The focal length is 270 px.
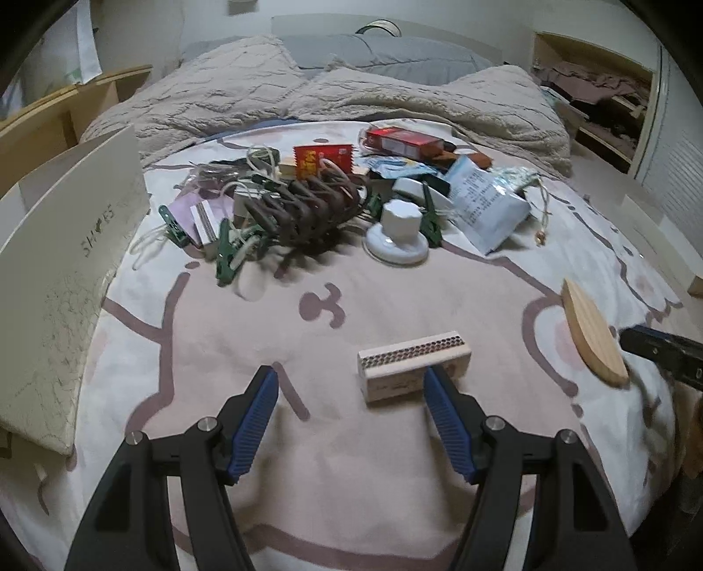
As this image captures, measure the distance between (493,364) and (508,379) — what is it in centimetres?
1.4

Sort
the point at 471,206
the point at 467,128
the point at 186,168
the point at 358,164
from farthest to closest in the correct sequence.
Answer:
the point at 467,128, the point at 186,168, the point at 358,164, the point at 471,206

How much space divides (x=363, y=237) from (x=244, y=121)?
1.679 ft

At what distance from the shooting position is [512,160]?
0.389 m

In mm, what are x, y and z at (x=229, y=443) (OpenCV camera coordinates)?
(-36, 44, 69)

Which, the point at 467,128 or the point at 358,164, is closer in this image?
the point at 358,164

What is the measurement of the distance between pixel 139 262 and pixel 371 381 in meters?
0.230

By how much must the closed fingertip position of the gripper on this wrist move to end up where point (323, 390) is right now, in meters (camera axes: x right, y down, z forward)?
(-0.013, 0.012, 0.005)

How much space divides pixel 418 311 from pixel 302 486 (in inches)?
4.86

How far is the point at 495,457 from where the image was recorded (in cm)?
5.9

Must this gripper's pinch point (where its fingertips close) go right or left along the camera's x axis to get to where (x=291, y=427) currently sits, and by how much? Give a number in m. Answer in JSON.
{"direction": "left", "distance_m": 0.028}

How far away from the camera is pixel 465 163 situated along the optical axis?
23.5cm

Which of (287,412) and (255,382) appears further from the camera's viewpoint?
(287,412)

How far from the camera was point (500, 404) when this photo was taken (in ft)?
0.409

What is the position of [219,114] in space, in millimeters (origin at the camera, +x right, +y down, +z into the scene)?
(-287, -417, 443)

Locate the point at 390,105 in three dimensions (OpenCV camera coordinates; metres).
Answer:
(0.084, -0.391, 0.430)

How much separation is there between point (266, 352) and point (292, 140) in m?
0.382

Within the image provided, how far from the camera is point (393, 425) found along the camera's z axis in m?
0.123

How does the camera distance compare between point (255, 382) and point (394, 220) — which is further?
point (394, 220)

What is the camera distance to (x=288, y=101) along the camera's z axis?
1.598ft

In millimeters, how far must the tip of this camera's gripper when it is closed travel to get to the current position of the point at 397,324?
48

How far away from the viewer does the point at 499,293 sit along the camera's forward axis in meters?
0.181

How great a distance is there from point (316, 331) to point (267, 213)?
90 millimetres

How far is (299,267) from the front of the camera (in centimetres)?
19.8

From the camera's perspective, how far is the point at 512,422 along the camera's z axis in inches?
4.60

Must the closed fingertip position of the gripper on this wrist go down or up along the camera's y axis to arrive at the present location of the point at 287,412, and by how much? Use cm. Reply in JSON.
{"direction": "down", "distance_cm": 2.2}

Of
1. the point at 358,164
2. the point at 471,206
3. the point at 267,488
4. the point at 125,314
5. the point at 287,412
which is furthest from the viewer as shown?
the point at 358,164
